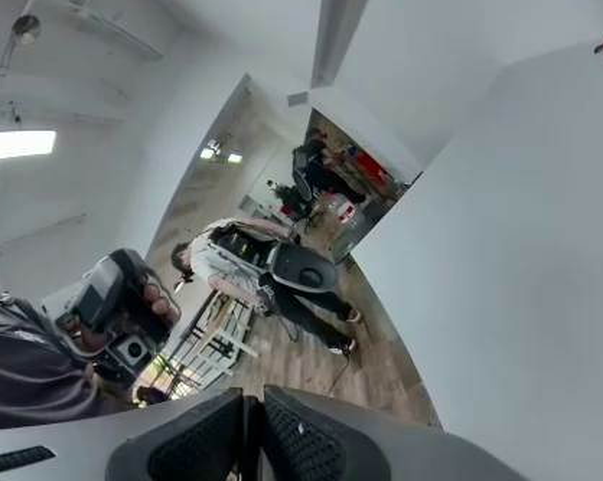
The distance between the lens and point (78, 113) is one hundred sixteen centimetres.
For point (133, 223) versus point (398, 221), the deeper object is point (133, 223).
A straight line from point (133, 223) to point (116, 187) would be forty-seven centimetres long.
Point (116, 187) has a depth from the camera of one hundred ninety-one centimetres.
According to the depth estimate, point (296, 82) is one hundred seventy-five centimetres from the camera.
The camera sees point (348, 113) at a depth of one hundred eighty-two centimetres.
